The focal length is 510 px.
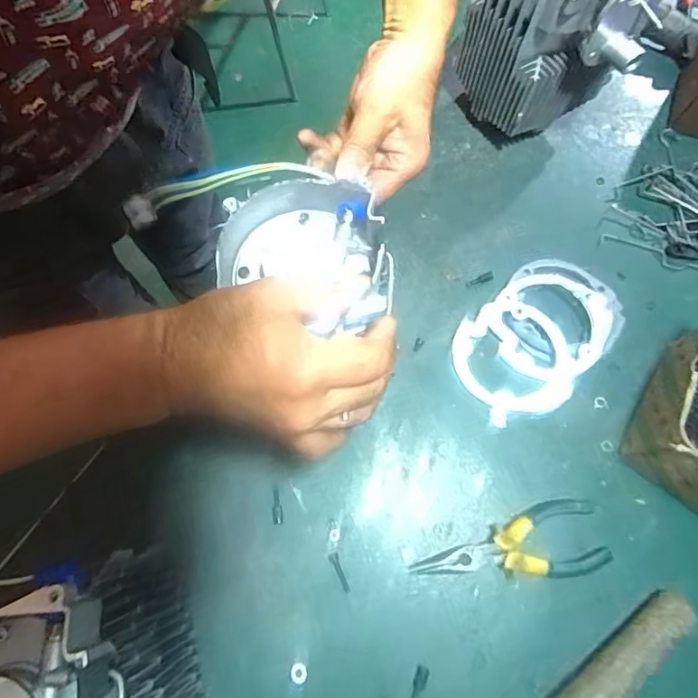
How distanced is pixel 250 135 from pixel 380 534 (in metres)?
1.48

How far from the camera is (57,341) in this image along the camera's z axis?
0.24m

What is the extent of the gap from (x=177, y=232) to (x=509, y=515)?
65.8 cm

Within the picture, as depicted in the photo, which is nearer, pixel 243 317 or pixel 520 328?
pixel 243 317

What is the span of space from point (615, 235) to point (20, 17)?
582 millimetres

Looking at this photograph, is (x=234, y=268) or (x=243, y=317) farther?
(x=234, y=268)

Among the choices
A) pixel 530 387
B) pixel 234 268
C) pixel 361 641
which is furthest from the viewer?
pixel 530 387

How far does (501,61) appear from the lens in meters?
0.49

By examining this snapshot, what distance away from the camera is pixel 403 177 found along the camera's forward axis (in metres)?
0.37

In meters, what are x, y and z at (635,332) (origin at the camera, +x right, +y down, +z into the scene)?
(0.281, -0.023, 0.532)

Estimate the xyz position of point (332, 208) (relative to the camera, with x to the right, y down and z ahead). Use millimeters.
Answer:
(-13, -108, 371)

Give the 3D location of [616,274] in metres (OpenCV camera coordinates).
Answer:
(0.281, -0.085, 0.557)

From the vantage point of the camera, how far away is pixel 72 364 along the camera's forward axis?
24.6 centimetres

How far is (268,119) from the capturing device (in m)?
1.60

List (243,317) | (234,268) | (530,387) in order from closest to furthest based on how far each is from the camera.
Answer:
(243,317) < (234,268) < (530,387)

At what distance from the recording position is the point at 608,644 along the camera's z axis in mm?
443

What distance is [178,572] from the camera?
466 millimetres

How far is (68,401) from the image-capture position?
245 millimetres

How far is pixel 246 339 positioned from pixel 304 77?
163.5cm

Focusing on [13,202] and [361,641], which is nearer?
[13,202]

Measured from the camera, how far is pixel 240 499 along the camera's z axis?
487 millimetres

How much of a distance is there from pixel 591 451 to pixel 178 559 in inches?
14.84

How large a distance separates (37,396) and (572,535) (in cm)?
43.0
